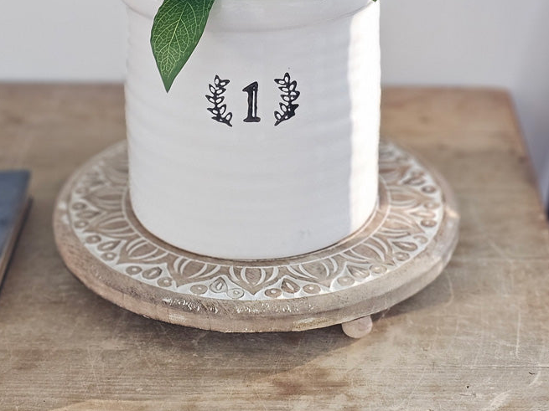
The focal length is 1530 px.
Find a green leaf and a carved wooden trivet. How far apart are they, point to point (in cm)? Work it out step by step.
Green leaf: at (181, 25), depth ≈ 92.8 cm
Carved wooden trivet: at (259, 283), depth ≈ 101.5 cm
Offset in the image plane ≈ 17.9 cm
Depth offset = 101.5 - 92.8 = 8.7 cm
Distance = sqrt(offset in the image plane^2 + depth offset^2) = sqrt(17.9^2 + 8.7^2) = 19.9 cm
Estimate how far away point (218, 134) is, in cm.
99.4
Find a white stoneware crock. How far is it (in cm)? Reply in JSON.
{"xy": [256, 120], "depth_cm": 99.0}
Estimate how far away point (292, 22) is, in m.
0.967
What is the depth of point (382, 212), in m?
1.101
